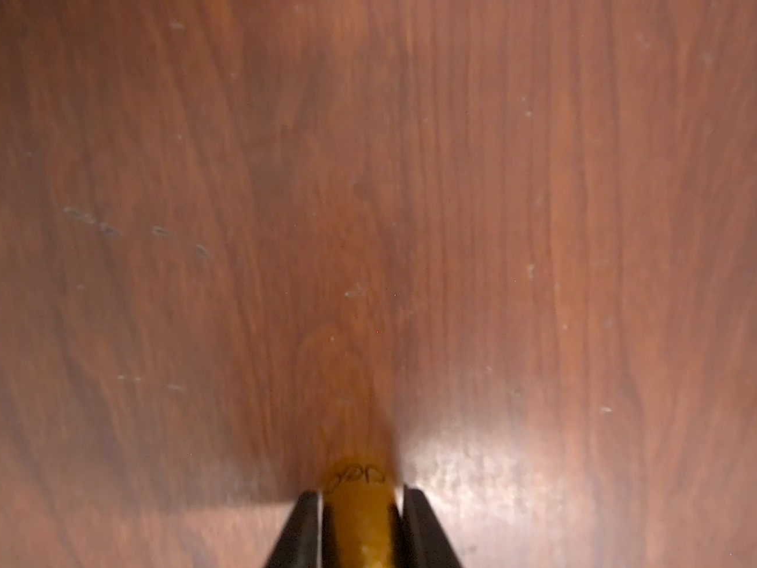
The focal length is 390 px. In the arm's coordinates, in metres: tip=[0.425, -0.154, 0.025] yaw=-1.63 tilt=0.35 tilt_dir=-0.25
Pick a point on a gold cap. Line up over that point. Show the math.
Gold cap: at (360, 538)
Going straight down, the gripper lands at: (364, 503)
Offset right in the picture ≈ -0.002 m
Offset up in the picture ≈ 0.006 m, after correcting for the viewing angle (in raw pixels, the point is below the landing spot)
Picture right, in the arm's axes = (cos(yaw), sin(yaw)) = (cos(-1.63), sin(-1.63)) = (-0.059, -0.998)
Picture up, in the arm's axes = (-sin(yaw), cos(yaw)) = (0.998, -0.059)
Move = offset right × picture right + offset up × picture up = -0.002 × (-0.059, -0.998) + 0.006 × (0.998, -0.059) = (0.006, 0.002) m
Goal = tip + move = (0.425, -0.154) + (0.006, 0.002) = (0.431, -0.152) m
Length of the move = √(0.006² + 0.002²) = 0.006 m
Already lined up (within 0.02 m)? 0.006 < 0.02, so yes
